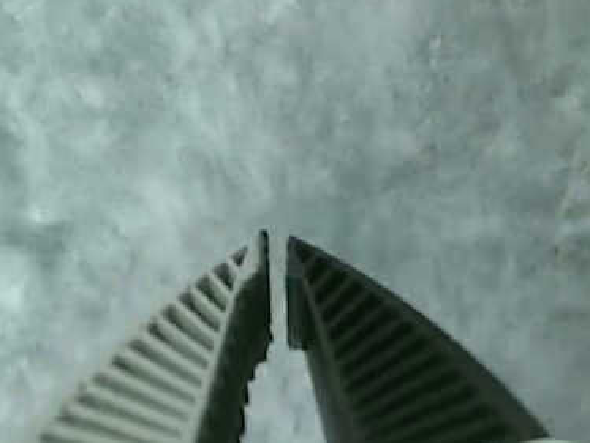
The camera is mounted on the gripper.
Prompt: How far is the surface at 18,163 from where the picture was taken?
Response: 135 millimetres

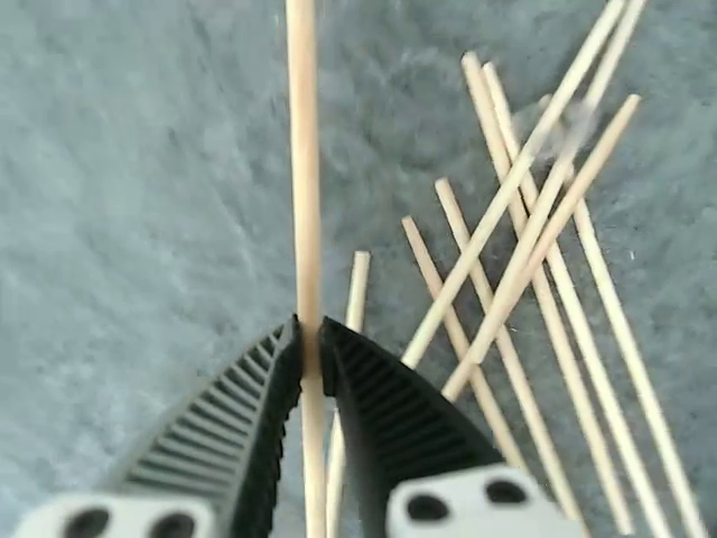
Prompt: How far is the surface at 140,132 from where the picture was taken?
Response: 195 millimetres

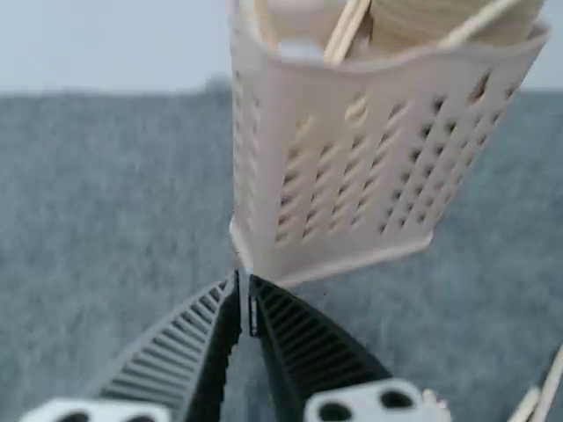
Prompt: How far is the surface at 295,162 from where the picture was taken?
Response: 171 millimetres

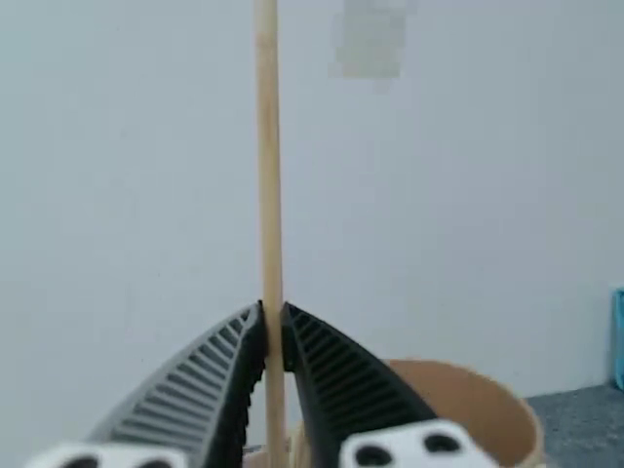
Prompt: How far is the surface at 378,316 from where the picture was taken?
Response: 424 millimetres

